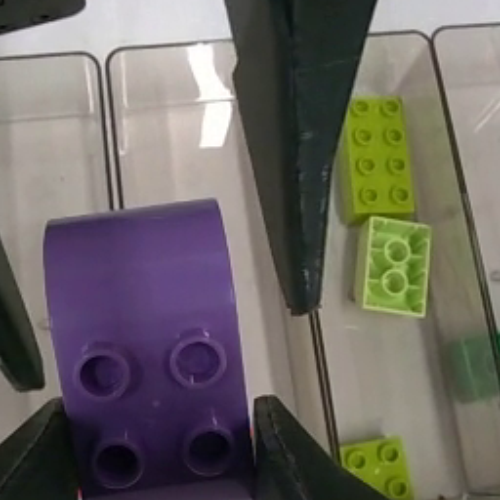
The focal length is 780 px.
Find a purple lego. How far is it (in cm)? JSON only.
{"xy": [137, 280], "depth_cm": 12.8}
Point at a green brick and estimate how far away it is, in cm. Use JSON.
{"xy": [375, 174], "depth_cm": 38.9}
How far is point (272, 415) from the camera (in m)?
0.13
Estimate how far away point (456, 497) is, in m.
0.38
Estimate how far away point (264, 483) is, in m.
0.12
